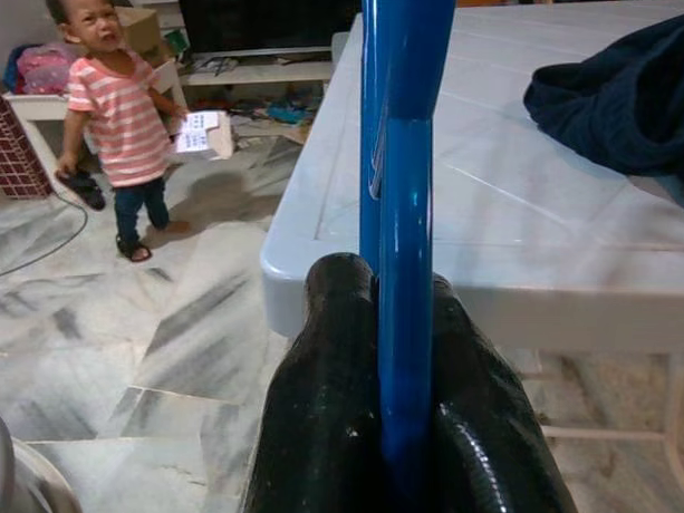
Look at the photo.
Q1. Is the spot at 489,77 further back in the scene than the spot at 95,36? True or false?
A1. false

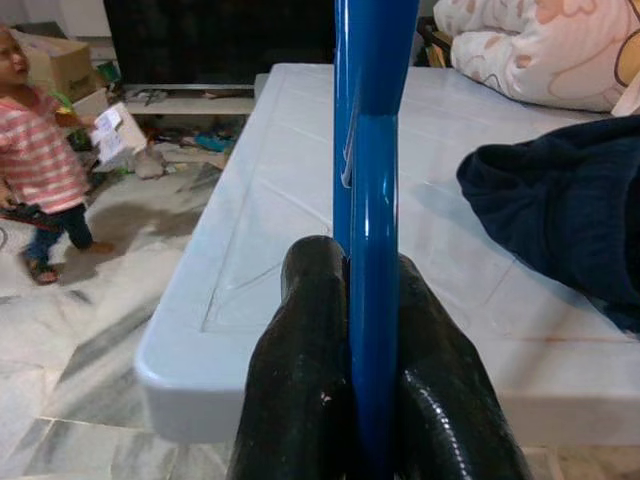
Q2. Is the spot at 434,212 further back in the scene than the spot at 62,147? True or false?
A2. false

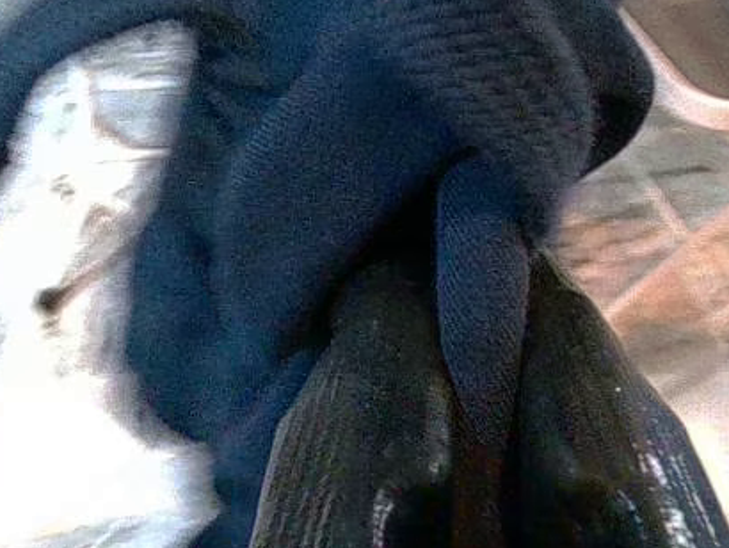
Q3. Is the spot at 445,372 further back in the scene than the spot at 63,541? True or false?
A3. false

